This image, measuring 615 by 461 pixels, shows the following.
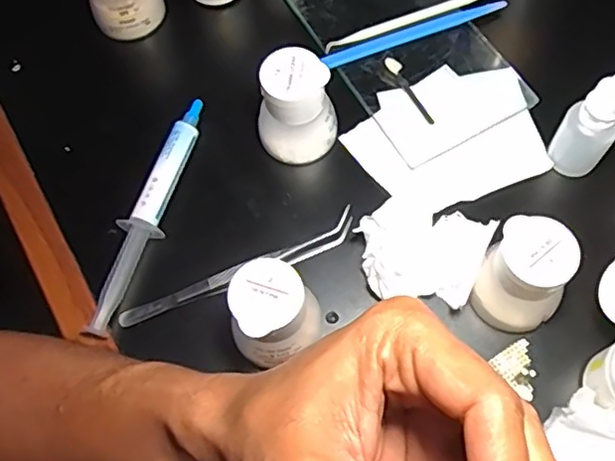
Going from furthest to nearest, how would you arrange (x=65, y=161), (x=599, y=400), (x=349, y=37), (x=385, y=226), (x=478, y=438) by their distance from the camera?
(x=65, y=161), (x=349, y=37), (x=385, y=226), (x=599, y=400), (x=478, y=438)

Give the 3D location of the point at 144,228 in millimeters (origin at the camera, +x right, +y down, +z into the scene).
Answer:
(-97, -2, 370)

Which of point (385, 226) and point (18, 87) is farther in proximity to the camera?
point (18, 87)

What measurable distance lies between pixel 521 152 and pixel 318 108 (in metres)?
0.133

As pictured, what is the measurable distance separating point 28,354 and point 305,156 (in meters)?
0.195

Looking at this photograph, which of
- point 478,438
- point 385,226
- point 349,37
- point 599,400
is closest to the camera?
point 478,438

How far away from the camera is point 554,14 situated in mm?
455

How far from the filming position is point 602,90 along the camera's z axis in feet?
1.069

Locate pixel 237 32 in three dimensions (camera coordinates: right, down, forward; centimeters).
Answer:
(-5.3, -15.2, 47.0)

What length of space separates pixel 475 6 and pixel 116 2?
9.76 inches

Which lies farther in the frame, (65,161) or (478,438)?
(65,161)

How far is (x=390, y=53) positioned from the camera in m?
0.418

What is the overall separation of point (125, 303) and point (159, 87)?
194 mm

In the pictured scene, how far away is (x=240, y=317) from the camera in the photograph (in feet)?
0.970

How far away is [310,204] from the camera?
0.387 m

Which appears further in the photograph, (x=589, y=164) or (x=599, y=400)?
(x=589, y=164)

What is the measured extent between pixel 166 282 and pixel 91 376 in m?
0.103

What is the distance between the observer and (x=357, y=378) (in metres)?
0.198

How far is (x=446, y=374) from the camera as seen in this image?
0.605 ft

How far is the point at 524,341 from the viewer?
33.3 centimetres

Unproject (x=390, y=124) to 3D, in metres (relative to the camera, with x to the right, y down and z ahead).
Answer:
(0.055, -0.070, 0.402)

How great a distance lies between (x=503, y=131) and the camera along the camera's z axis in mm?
392

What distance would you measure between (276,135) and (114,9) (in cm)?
14.8
